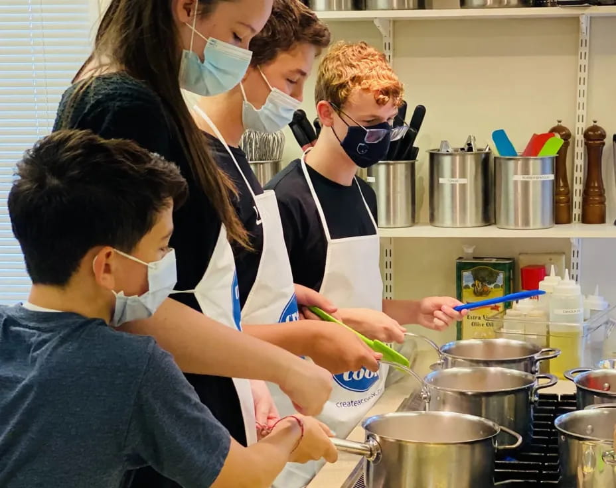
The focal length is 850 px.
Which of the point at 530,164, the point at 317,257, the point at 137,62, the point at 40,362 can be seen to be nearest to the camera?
the point at 40,362

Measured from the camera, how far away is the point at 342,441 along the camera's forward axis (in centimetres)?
113

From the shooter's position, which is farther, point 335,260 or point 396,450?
point 335,260

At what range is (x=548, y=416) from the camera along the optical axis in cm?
155

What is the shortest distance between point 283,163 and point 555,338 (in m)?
1.03

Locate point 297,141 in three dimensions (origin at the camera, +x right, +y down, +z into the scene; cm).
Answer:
(-3, -29, 242)

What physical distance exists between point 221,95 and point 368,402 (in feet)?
2.85

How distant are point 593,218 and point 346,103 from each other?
34.7 inches

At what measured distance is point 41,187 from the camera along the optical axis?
907mm

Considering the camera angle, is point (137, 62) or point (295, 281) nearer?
point (137, 62)

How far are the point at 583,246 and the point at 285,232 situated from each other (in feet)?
3.51

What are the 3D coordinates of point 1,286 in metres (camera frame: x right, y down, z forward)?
(-0.99, 0.14, 2.73)

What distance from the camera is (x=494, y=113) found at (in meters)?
2.52

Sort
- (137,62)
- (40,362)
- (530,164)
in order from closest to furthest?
(40,362)
(137,62)
(530,164)

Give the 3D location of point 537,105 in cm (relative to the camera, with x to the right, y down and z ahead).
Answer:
(67, -41, 249)

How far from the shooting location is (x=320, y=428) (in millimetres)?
1120

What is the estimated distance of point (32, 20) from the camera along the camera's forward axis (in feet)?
8.65

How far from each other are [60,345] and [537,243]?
1900 millimetres

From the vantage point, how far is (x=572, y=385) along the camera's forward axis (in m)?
1.92

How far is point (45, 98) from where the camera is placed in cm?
267

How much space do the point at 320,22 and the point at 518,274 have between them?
1.20 m

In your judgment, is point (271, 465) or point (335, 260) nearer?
point (271, 465)

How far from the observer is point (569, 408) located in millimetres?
1606
